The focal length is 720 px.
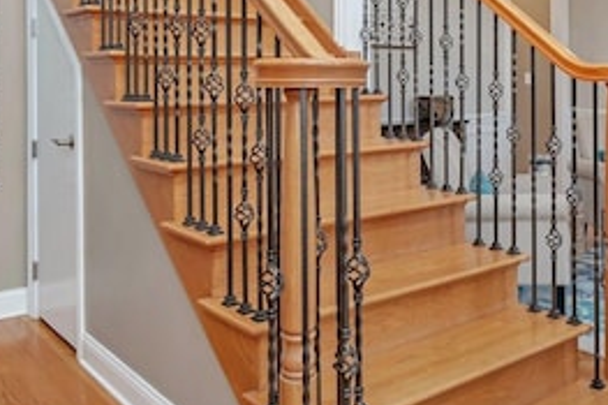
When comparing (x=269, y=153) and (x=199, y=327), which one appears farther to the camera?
(x=199, y=327)

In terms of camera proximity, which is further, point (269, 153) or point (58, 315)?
point (58, 315)

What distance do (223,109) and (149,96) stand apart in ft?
1.07

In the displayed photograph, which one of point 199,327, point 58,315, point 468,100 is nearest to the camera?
point 199,327

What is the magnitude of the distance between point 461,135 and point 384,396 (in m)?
1.29

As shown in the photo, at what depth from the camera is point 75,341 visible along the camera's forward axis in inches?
131

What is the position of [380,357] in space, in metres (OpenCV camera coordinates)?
(0.25, 0.47, 2.30)

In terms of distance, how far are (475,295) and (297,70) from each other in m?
1.38

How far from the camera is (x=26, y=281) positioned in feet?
12.9

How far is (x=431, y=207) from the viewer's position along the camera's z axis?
8.96 ft

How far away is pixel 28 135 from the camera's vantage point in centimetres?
380

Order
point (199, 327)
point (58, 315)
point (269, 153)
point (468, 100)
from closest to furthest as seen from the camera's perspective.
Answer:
point (269, 153)
point (199, 327)
point (58, 315)
point (468, 100)

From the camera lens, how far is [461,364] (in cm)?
224

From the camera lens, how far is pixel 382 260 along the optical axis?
265 cm

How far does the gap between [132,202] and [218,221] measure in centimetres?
48

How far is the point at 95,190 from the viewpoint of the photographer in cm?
301

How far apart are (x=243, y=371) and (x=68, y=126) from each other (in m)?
1.69

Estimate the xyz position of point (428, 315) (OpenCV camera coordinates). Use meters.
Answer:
(0.43, 0.37, 2.46)

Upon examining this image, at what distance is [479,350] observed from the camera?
2.33 metres

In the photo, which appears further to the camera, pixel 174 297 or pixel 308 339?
pixel 174 297

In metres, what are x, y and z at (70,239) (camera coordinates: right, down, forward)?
(-1.00, 0.14, 3.31)

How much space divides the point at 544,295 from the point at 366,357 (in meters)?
1.88

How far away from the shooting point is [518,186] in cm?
371
